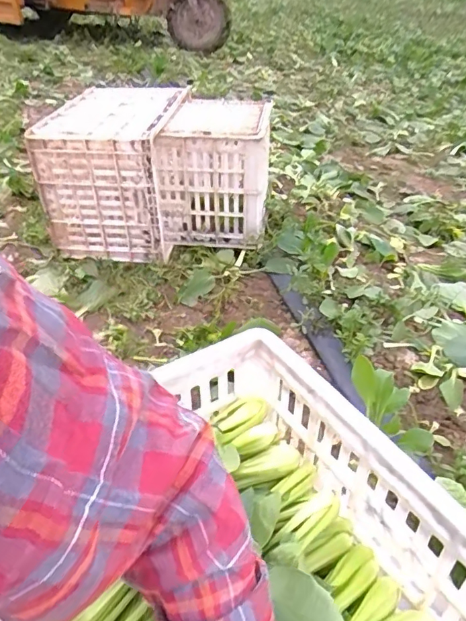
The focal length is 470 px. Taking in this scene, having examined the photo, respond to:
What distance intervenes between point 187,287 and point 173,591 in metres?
0.857

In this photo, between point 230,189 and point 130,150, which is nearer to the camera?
point 130,150

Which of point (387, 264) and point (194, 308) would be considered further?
point (387, 264)

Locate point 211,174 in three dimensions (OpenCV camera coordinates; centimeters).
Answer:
(-5.4, -34.7, 120.6)

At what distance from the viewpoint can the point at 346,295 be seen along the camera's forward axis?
1.141 meters

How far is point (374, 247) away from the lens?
51.33 inches

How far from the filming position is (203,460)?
12.76 inches

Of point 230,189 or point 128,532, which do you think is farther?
point 230,189

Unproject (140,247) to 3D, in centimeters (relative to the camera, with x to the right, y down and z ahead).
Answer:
(-23.9, -16.3, 121.5)

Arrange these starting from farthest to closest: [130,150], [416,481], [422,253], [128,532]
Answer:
[422,253] > [130,150] > [416,481] > [128,532]

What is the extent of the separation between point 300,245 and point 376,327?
0.368 m

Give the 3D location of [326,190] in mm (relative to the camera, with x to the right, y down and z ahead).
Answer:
(329, -423, 1659)

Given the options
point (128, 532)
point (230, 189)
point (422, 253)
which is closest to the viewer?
point (128, 532)

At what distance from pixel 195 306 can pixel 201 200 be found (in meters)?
0.313

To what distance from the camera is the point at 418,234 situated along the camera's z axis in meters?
1.455

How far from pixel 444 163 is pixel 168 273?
1483mm

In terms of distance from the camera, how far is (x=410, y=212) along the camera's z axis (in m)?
1.548

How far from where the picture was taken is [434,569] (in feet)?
1.420

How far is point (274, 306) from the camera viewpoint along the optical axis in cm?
110.8

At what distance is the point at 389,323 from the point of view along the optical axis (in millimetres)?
1051

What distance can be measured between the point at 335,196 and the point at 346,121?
118.3cm

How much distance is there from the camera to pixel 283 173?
5.797ft

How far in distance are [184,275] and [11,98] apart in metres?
1.987
